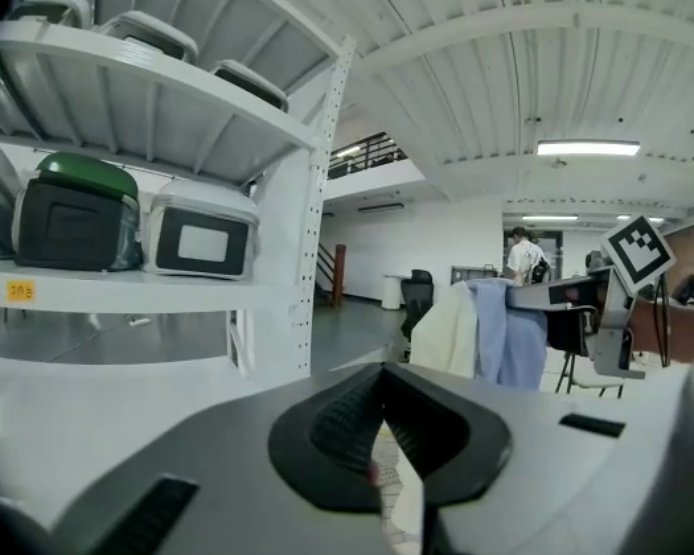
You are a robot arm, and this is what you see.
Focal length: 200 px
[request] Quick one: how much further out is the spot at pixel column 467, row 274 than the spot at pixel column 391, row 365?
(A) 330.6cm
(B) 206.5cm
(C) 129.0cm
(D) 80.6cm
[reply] A
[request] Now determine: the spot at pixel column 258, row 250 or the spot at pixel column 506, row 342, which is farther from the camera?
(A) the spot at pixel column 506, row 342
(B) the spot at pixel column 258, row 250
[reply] B
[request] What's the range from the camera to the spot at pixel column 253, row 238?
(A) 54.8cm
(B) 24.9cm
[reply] A
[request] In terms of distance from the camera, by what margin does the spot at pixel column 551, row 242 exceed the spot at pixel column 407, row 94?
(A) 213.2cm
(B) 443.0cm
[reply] A
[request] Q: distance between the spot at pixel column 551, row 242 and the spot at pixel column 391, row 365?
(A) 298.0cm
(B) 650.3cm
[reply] B
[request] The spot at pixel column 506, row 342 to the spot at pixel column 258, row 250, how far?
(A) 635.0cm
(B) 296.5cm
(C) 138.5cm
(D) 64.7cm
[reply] D
